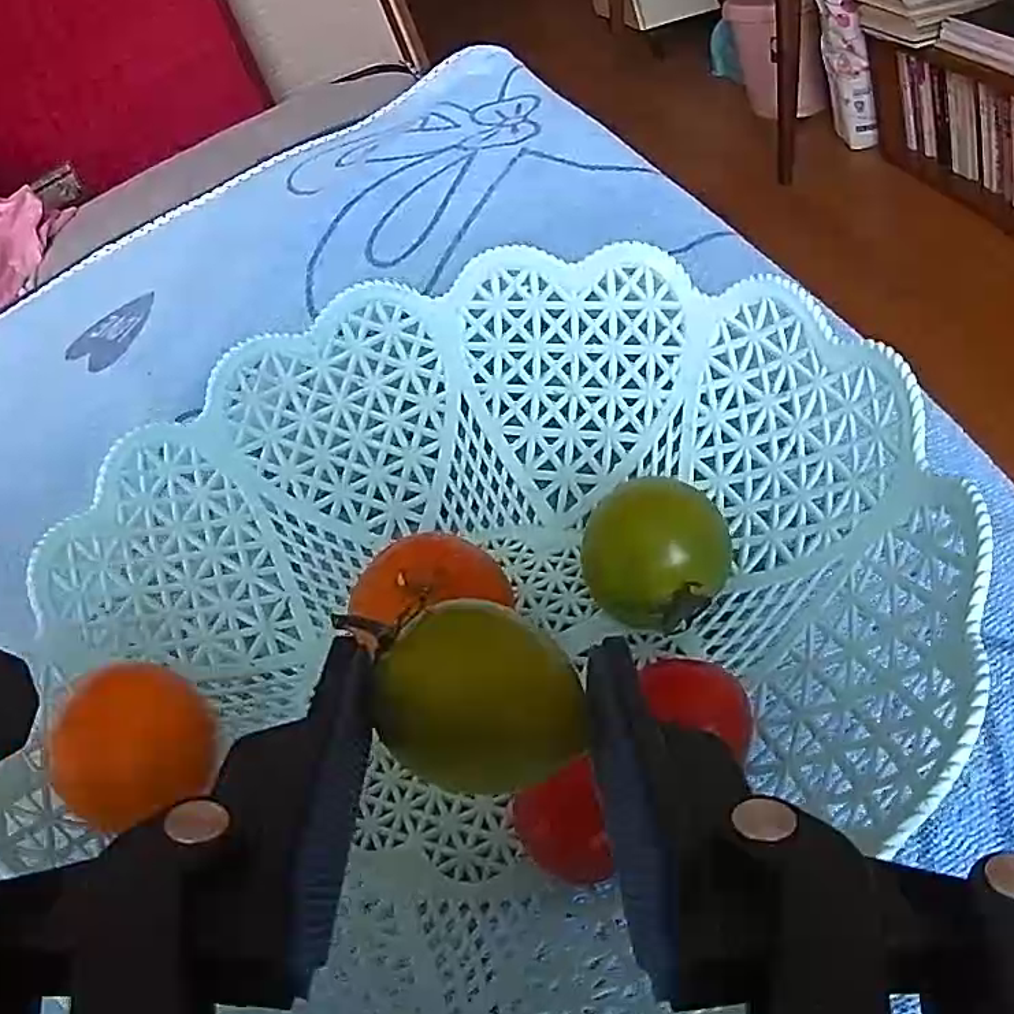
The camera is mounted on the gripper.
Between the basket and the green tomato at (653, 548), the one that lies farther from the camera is the green tomato.
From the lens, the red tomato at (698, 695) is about 15.6cm away.
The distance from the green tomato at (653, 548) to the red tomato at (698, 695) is 3.8cm.
